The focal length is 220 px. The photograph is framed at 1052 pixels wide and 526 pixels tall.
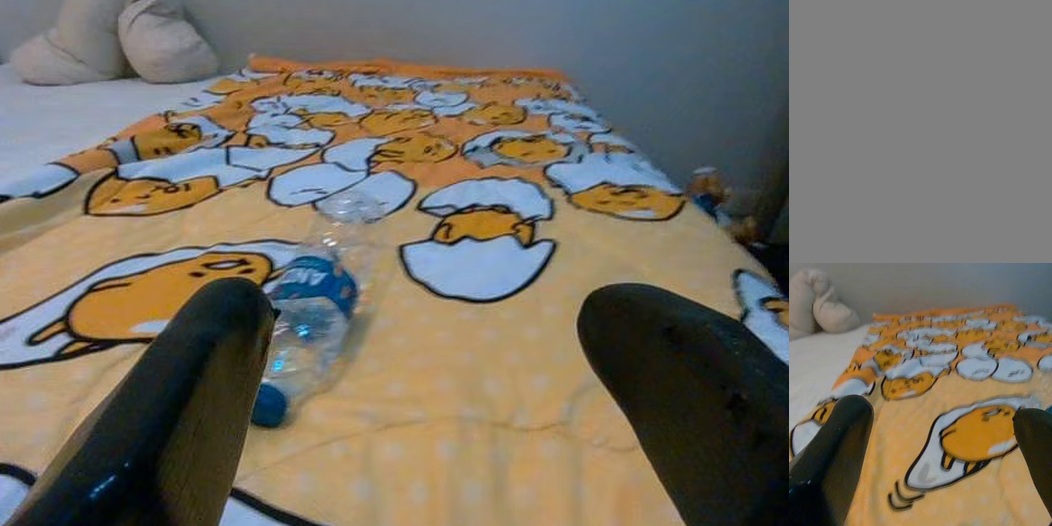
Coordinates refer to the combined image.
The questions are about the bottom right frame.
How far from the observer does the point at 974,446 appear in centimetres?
32.4

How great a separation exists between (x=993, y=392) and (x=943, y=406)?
0.109m

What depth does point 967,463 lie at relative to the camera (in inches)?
11.78

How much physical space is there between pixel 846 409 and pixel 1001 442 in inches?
11.26

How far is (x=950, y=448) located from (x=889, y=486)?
0.335 ft

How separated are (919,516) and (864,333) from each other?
92.7cm

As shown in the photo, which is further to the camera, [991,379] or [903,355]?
[903,355]

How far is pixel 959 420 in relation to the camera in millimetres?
381

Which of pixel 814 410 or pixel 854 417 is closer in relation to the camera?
pixel 854 417

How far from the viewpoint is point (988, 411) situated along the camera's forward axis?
0.388 metres

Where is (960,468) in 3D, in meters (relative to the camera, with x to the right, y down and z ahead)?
(0.053, 0.099, 0.294)

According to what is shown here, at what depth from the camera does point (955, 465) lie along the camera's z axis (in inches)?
11.78

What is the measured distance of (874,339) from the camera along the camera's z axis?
899mm

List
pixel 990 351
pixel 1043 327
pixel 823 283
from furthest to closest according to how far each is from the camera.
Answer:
pixel 823 283 → pixel 1043 327 → pixel 990 351

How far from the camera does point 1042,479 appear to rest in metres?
0.083

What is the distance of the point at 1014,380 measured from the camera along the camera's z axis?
1.553ft

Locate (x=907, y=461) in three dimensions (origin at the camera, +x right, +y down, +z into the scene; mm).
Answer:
(-18, 95, 316)
